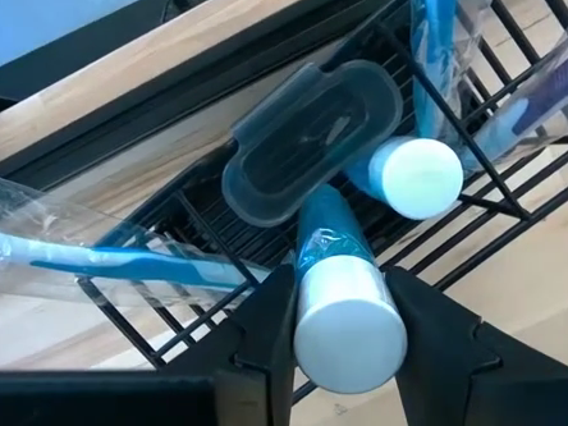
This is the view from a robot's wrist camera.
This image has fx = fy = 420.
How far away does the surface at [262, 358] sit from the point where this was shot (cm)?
6.1 cm.
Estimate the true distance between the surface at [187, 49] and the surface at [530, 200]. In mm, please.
192 mm.
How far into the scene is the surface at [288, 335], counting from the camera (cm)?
7.7 cm.
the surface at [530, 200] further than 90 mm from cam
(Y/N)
Y.
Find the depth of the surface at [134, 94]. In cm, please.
20.8 cm.
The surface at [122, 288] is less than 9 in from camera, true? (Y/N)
Y.
